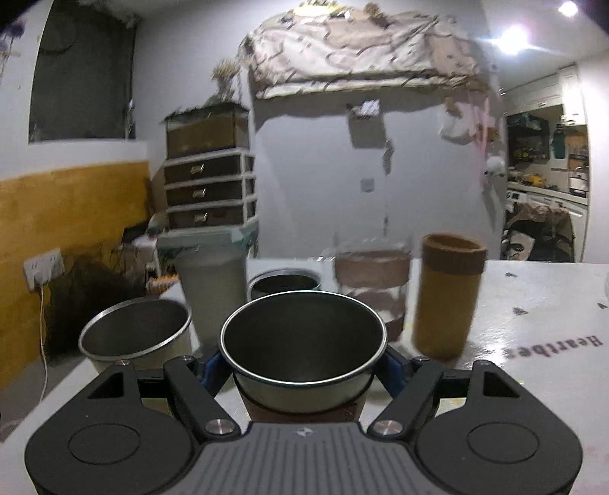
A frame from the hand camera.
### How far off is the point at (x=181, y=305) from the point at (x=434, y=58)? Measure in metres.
Approx. 1.263 metres

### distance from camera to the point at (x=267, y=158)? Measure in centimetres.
Approx. 109.7 centimetres

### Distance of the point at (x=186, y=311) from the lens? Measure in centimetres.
Approx. 18.0 centimetres

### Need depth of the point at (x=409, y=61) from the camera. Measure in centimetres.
Approx. 82.8 centimetres

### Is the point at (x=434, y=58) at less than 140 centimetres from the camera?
Yes

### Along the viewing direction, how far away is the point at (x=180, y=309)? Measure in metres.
Approx. 0.189 metres

